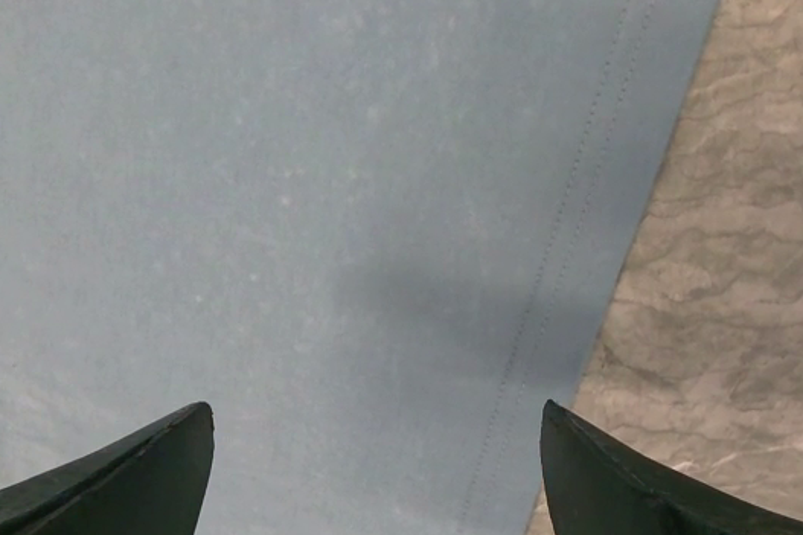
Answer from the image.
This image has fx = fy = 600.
How far are you from the stitched hem at 578,211? Measure from the fingertips. (Unit: millimeters) 93 mm
